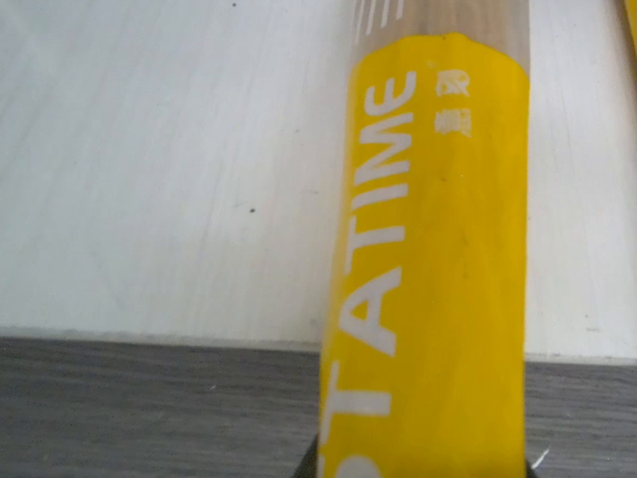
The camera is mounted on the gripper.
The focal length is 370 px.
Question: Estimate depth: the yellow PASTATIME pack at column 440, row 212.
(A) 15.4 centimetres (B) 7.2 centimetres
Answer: (B) 7.2 centimetres

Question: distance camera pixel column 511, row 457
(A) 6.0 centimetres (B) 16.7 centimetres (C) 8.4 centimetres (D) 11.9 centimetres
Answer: (A) 6.0 centimetres

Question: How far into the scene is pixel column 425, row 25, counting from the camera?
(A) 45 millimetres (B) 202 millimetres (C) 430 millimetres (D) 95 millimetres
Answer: (D) 95 millimetres

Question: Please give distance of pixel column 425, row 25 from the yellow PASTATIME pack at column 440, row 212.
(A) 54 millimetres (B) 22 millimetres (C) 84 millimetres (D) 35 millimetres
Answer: (A) 54 millimetres

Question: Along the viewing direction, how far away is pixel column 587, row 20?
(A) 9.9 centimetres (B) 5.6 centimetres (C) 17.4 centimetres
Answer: (C) 17.4 centimetres

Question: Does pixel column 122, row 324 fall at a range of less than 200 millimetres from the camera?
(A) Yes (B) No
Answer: (A) Yes

